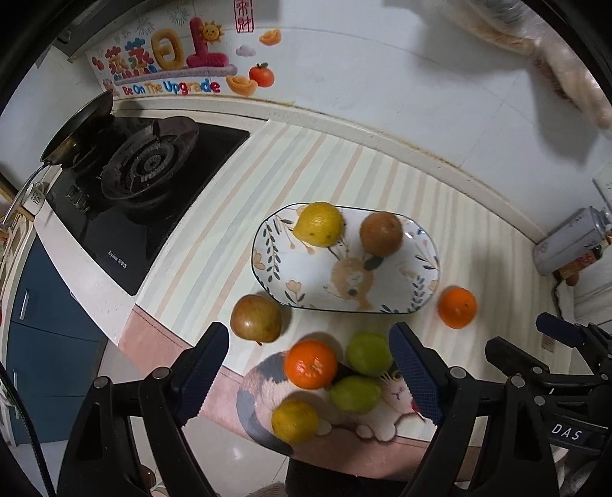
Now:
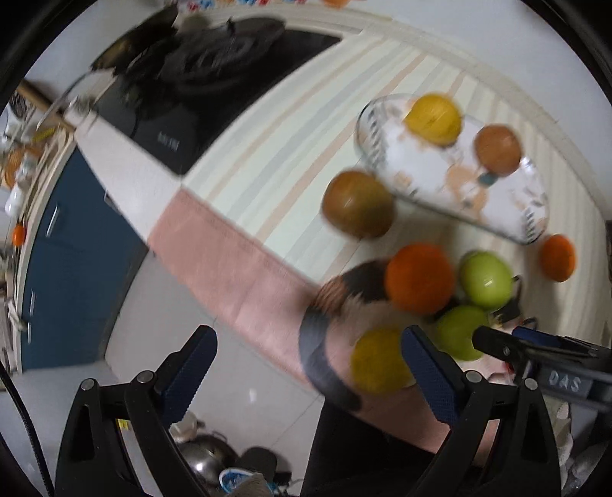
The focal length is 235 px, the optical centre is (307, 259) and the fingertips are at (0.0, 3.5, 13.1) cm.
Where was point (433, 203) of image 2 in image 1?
[320, 302]
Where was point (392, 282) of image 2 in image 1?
[289, 370]
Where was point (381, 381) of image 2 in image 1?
[299, 433]
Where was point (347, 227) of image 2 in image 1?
[251, 339]
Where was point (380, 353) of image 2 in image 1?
[294, 415]
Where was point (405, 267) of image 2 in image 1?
[296, 359]
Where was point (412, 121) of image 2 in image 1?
[298, 233]
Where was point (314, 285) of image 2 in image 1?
[239, 376]
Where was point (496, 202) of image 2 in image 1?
[381, 283]
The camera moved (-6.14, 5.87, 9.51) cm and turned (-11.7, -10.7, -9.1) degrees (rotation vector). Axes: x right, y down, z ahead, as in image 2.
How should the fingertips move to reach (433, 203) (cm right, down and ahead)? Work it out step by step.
Match in image 1: (320, 302)
Lens distortion: too large to triangulate
Estimated depth ≈ 21.4 cm
Right of the camera ≈ 13.1 cm
Down from the camera ≈ -5.8 cm
Offset = (right, down, depth) - fingertips = (13.1, -5.8, 21.4) - (0.0, 3.5, 13.1) = (13.1, -9.3, 8.3) cm
Between the fingers? no
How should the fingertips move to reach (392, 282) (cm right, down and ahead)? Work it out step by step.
Match in image 1: (289, 370)
Lens distortion: too large to triangulate
Estimated depth ≈ 18.6 cm
Right of the camera ≈ 7.0 cm
Down from the camera ≈ 1.9 cm
Offset = (right, down, depth) - fingertips = (7.0, 1.9, 18.6) - (0.0, 3.5, 13.1) = (7.0, -1.6, 5.5) cm
Between the fingers? no
